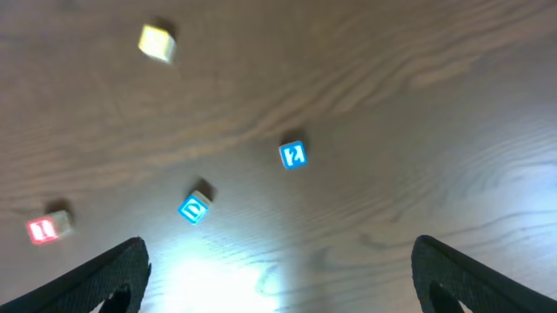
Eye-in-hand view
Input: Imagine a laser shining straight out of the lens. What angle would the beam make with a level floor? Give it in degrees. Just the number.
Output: 84
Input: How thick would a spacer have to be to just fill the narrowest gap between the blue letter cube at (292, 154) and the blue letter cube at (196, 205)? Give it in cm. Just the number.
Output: 11
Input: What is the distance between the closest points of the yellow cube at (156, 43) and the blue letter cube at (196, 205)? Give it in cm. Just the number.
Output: 18
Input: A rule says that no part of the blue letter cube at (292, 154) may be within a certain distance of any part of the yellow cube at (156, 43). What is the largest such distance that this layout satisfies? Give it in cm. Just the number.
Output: 18
